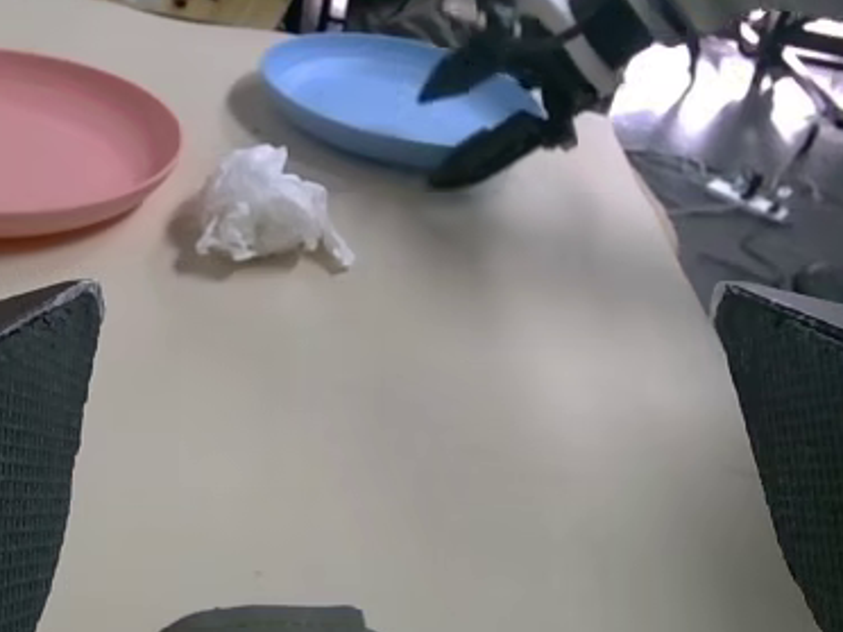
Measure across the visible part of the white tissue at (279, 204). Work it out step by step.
Physical size: about 6.0 cm
Endpoints: (201, 200), (327, 208)
Size in pixels = sqrt((327 - 201)^2 + (208 - 200)^2) = 126 px
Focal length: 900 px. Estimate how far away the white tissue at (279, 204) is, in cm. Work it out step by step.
Distance = focal length * physical size / size in pixels = 900 * 6.0 / 126 = 42.9 cm
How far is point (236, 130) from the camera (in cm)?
55.1
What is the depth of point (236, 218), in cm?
41.3
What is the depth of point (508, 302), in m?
0.427
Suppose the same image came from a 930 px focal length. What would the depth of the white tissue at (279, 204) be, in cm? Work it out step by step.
Distance = focal length * physical size / size in pixels = 930 * 6.0 / 126 = 44.3 cm
